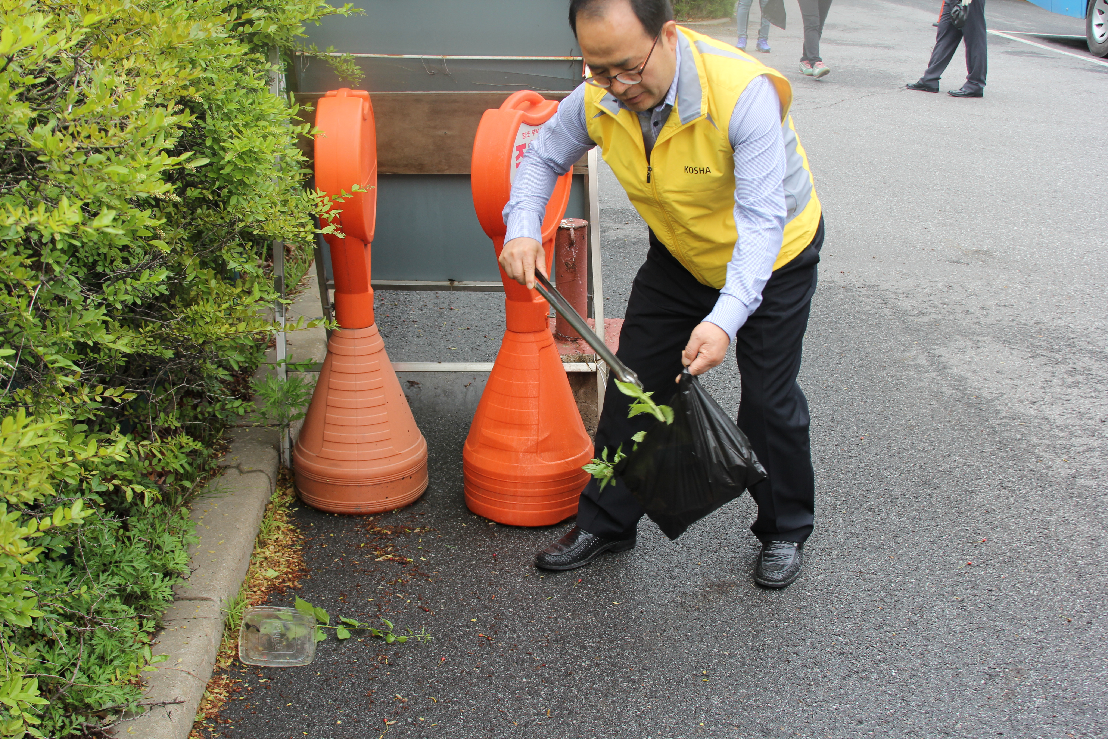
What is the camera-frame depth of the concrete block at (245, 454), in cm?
324.2
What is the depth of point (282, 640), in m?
2.504
